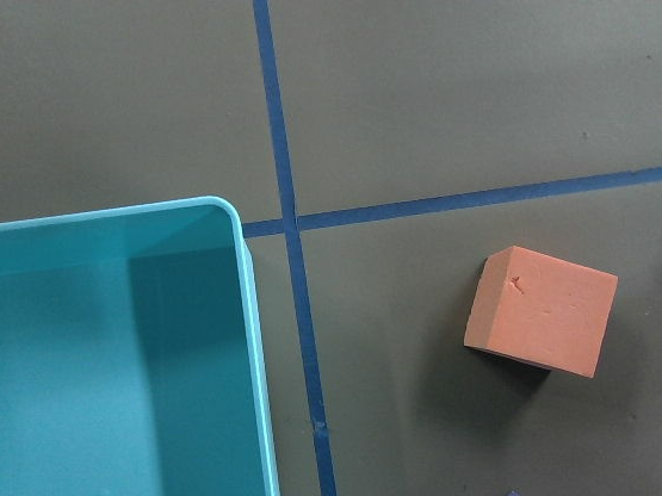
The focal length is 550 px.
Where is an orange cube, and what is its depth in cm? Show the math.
Location: (539, 312)
Opposite edges: (477, 292), (605, 328)
Span in pixels = √((605 - 477)² + (328 - 292)²) = 133 px
Real span ≈ 7.8 cm
Distance = focal length × real span / span in pixels = 550 × 7.8 / 133 = 32.3 cm
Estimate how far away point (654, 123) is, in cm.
38.1
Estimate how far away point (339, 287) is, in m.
0.371
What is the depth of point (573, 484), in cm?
36.9
